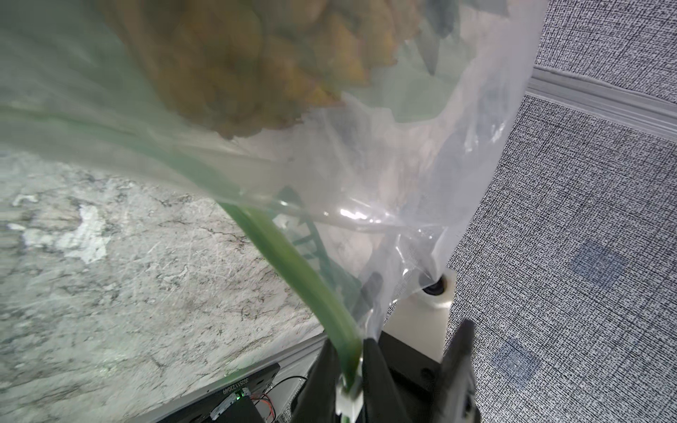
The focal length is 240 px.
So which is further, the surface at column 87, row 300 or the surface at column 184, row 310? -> the surface at column 184, row 310
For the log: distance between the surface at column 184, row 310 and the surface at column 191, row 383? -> 126 millimetres
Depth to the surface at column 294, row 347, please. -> 466 millimetres
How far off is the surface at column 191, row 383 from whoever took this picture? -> 269 millimetres
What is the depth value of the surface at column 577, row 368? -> 440 millimetres
